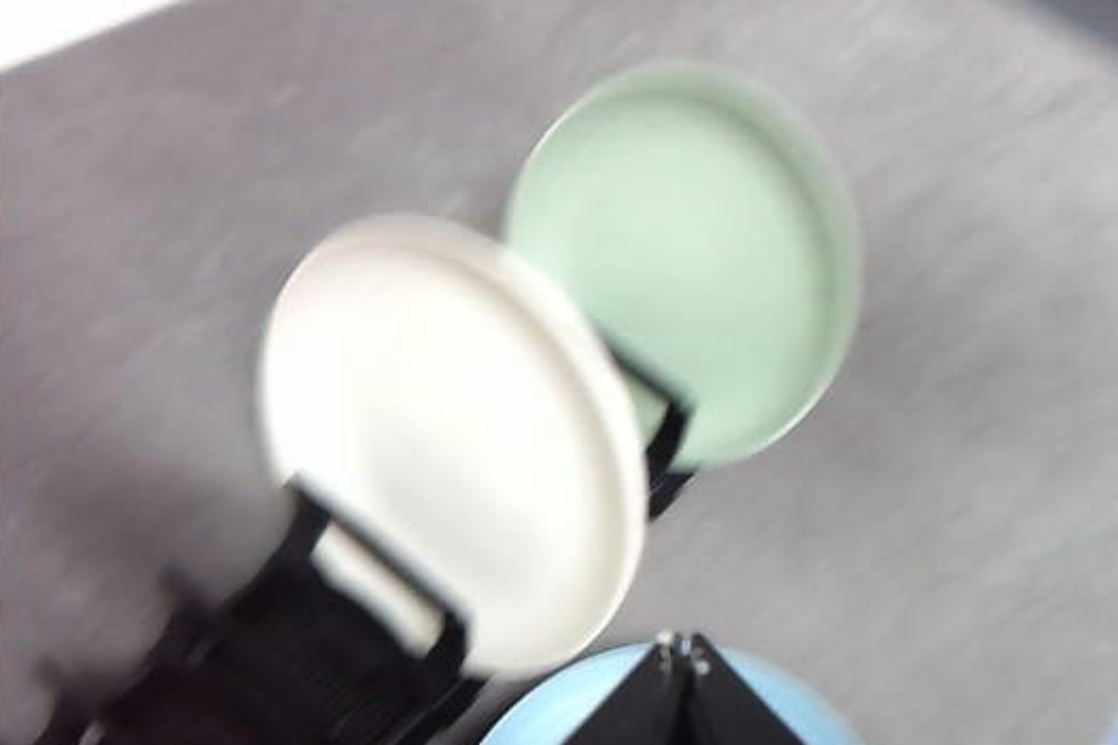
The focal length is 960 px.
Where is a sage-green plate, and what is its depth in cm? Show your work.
Location: (677, 200)
Endpoints: (590, 94), (818, 398)
Apparent size = sqrt((818 - 590)^2 + (398 - 94)^2) = 380 px
True size ≈ 19.4 cm
Depth = focal length * true size / apparent size = 960 * 19.4 / 380 = 49.0 cm
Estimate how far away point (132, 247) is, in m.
0.578
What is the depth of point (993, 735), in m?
0.488
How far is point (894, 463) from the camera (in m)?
0.575
